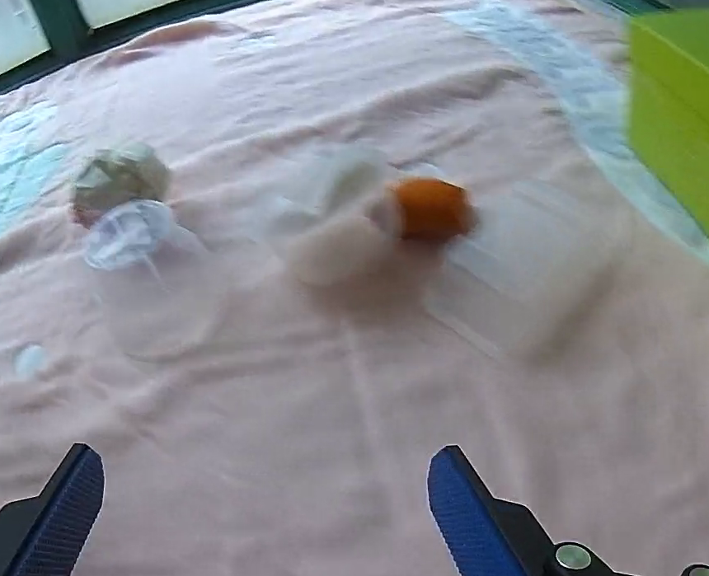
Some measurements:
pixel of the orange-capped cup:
column 419, row 211
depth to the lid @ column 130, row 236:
20.2 cm
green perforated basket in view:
no
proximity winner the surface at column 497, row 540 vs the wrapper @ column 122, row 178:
the surface at column 497, row 540
